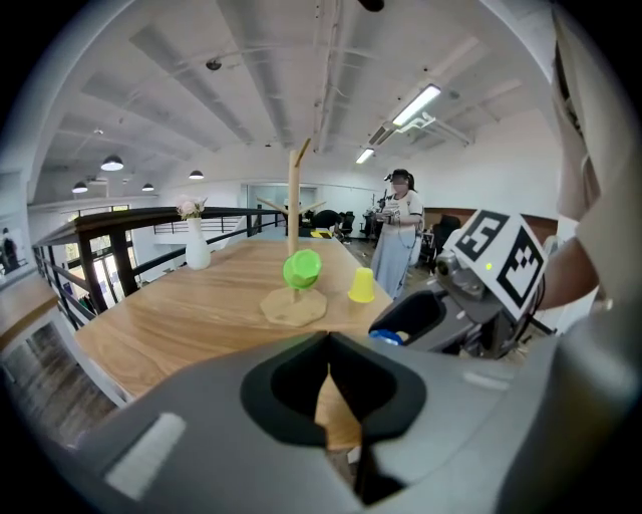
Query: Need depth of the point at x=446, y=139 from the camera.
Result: 2.10 m
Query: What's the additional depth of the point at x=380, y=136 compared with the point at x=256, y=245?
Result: 1.77 m
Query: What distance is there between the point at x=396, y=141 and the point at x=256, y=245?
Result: 4.68 m
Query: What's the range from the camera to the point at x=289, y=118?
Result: 3.35 m
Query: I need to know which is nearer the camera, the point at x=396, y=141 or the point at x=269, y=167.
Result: The point at x=396, y=141
